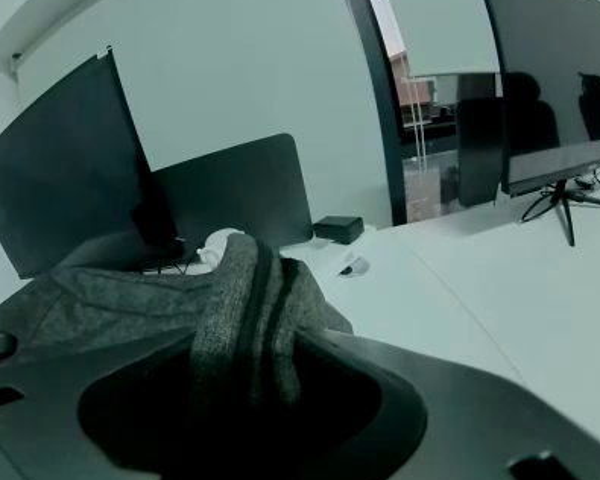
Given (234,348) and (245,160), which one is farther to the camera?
(245,160)

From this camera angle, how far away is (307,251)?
466 millimetres

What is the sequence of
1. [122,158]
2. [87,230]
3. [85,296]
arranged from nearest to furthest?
[85,296] < [122,158] < [87,230]

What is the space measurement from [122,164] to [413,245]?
0.529 m

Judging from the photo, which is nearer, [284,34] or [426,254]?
[426,254]

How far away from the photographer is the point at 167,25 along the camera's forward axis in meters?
0.418

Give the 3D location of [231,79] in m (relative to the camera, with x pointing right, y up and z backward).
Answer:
(-0.169, 0.427, -0.506)

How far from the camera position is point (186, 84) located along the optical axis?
49.5 cm

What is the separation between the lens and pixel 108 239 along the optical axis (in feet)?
1.090

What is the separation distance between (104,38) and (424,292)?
1.044m

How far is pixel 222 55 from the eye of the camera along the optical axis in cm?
47.7

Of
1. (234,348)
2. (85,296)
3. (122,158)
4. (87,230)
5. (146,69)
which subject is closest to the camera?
(234,348)

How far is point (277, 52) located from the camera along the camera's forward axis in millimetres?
490

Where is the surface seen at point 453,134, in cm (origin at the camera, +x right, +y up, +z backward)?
(55.3, 35.2, -70.9)

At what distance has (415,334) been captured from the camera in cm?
25.4

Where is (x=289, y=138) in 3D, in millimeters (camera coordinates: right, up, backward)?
(-16, 190, -410)

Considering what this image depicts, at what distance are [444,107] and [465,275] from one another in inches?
24.87

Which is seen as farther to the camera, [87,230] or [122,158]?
[87,230]

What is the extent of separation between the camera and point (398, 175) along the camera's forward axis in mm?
676

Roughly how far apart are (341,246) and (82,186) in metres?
0.480

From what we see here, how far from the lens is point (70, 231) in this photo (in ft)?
1.038

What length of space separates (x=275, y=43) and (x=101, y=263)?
681mm

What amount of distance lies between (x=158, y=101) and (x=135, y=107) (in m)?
0.081
